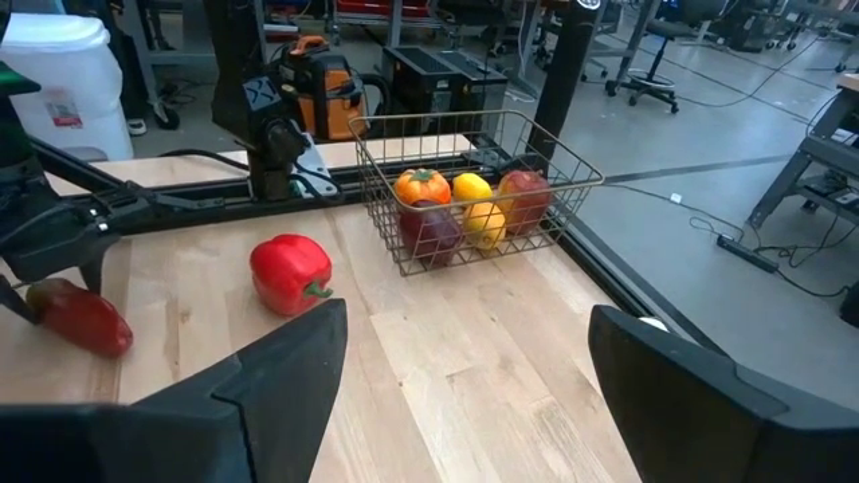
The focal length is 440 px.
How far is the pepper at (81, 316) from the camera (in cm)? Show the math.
Physical size ≈ 11.1 cm
Edges: (27, 290), (132, 342)
Size in pixels = √((132 - 27)² + (342 - 290)²) = 117 px
Distance = focal length × physical size / size in pixels = 440 × 11.1 / 117 = 41.7 cm
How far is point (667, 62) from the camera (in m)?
5.052
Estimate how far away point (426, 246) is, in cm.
53.7
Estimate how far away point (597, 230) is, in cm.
225.2
